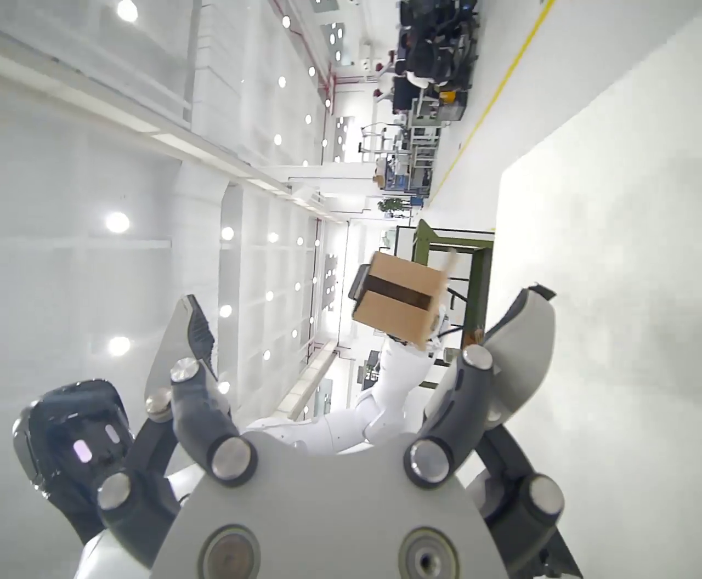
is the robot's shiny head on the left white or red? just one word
black
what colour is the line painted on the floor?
bright yellow
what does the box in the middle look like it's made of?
it looks like it's made of cardboard.
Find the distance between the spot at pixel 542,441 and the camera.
around 0.38 meters
